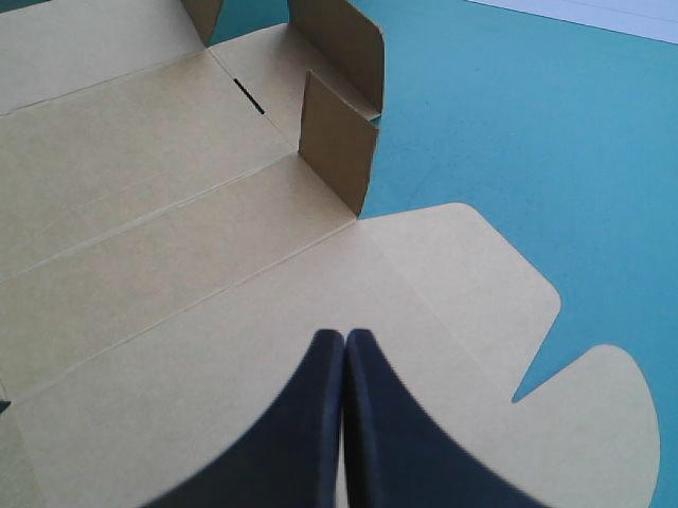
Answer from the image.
**Distance of the surface at (x=375, y=403) from the lens?
a) 3 inches
b) 2 inches**
a

**Taking depth into account, what's the distance between the surface at (x=645, y=447) and the wide lid panel seen at (x=265, y=349)?
a) 21 inches
b) 10 inches**
b

**How much distance separates the camera from the wide lid panel seen at (x=265, y=349)?
a) 29 inches
b) 14 inches
c) 7 inches**
b

**Which is nearer to us in this shot, the surface at (x=601, y=246) or the surface at (x=457, y=72)?
a) the surface at (x=457, y=72)
b) the surface at (x=601, y=246)**
b

**What is the depth value of the surface at (x=645, y=447)?
a) 14 inches
b) 22 inches
c) 35 inches**
a

**Could you estimate how far the surface at (x=623, y=122) is from the camera?
a) 21 inches
b) 3 inches
c) 5 inches
d) 11 inches**
a

